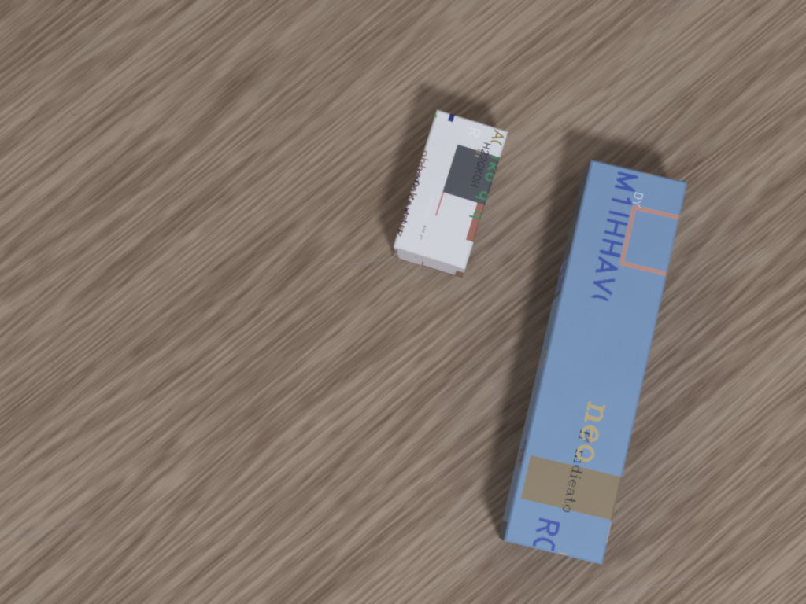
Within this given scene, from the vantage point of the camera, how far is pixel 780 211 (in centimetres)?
73.4

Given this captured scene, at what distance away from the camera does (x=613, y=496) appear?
681 millimetres

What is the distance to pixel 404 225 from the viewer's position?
2.293ft

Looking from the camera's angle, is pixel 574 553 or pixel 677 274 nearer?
pixel 574 553

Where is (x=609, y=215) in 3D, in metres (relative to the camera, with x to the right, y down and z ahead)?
(0.092, -0.039, 0.695)

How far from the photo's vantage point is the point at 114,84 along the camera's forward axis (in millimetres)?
741

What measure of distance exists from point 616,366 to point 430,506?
0.359ft

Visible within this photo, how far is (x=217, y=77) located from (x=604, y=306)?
214mm

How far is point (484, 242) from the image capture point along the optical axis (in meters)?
0.733

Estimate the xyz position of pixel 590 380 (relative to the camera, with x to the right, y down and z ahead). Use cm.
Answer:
(8.3, 3.5, 68.7)

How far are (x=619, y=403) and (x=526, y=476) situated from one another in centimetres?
5.2

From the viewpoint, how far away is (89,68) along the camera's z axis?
2.433 feet

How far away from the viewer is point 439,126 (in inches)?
27.72

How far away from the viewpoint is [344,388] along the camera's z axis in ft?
2.378

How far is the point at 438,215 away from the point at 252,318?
0.337ft

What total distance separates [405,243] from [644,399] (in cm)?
13.5

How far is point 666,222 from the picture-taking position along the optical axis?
695 millimetres

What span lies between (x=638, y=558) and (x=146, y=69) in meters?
0.326

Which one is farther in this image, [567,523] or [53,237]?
[53,237]

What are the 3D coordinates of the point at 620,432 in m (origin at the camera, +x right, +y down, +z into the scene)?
(0.096, 0.058, 0.684)
